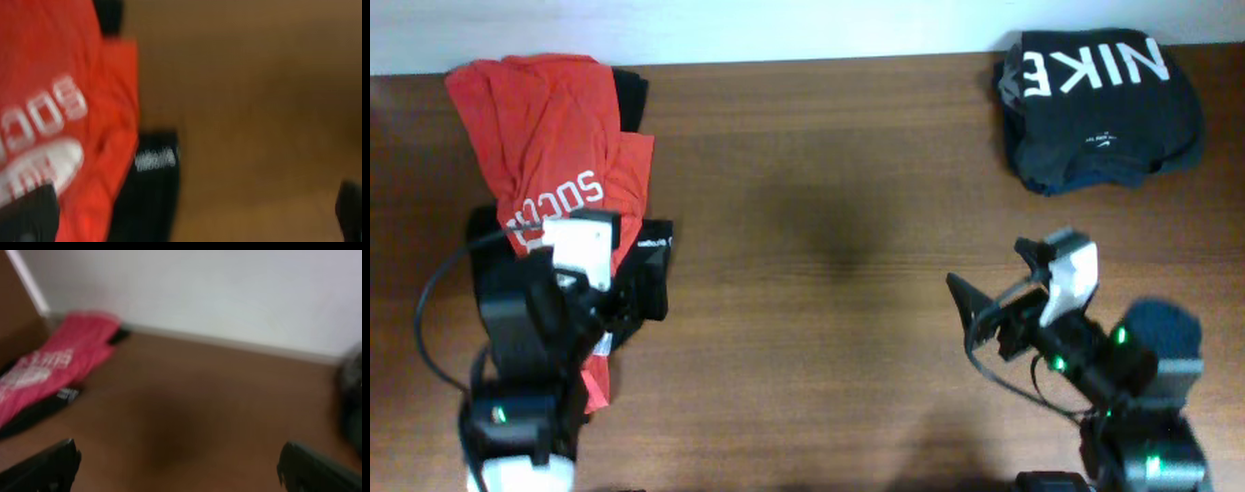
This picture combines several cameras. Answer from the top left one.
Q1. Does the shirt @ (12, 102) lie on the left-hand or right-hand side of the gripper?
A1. Left

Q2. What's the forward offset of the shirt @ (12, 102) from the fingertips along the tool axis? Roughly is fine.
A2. 10 in

